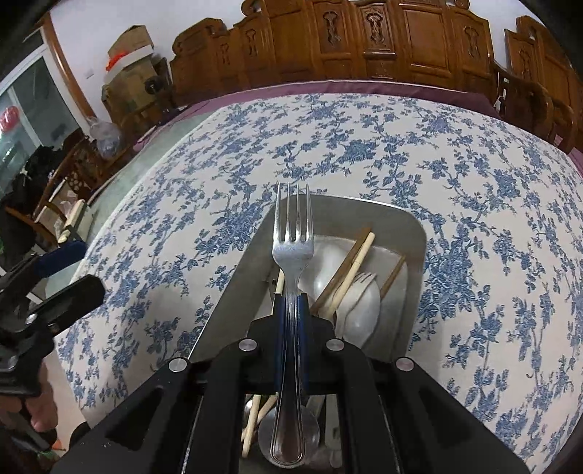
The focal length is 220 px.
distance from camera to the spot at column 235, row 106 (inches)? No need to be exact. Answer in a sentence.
The spot at column 235, row 106 sits 22 in from the camera.
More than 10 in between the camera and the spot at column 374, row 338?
No
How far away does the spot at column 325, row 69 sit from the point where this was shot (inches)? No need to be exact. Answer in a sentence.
Relative to the camera, the spot at column 325, row 69 sits at a depth of 35 in.
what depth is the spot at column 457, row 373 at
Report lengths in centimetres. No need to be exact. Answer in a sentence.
From the viewpoint of this photo, the spot at column 457, row 373 is 11 cm away.
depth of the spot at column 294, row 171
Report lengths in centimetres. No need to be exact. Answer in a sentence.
The camera sees the spot at column 294, row 171 at a depth of 29 cm.
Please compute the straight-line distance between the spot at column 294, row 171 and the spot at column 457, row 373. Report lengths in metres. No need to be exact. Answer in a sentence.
A straight line from the spot at column 294, row 171 to the spot at column 457, row 373 would be 0.29 m long.
